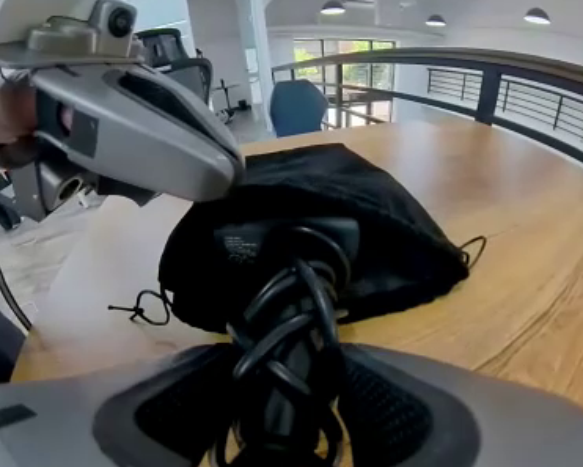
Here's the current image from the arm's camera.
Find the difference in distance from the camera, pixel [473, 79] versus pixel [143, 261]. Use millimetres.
4244
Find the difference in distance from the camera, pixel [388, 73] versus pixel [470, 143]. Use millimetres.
5054
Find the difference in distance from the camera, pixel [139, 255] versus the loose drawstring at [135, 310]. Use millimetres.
61
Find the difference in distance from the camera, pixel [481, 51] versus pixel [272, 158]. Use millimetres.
151
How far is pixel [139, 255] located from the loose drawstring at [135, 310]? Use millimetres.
82
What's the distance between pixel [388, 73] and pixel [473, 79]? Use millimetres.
2253
